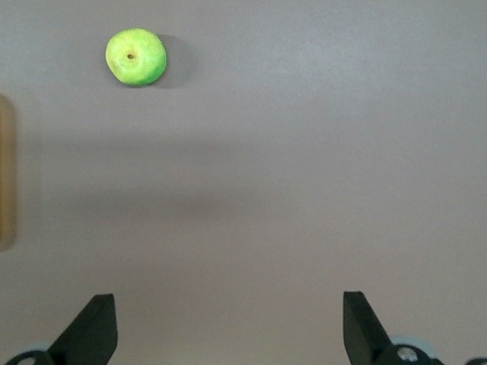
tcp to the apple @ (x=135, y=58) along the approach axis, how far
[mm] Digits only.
388
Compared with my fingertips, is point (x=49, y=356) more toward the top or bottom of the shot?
bottom
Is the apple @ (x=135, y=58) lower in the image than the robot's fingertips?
no
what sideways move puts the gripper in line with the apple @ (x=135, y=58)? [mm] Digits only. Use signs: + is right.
-150
